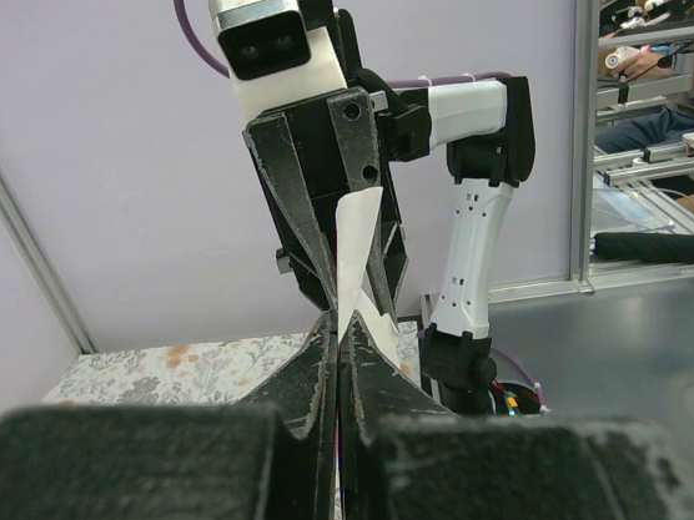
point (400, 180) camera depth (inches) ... 33.7
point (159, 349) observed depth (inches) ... 38.6
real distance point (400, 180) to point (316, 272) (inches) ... 24.7
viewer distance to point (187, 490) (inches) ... 1.2
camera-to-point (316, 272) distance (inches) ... 10.1
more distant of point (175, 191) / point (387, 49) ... point (175, 191)
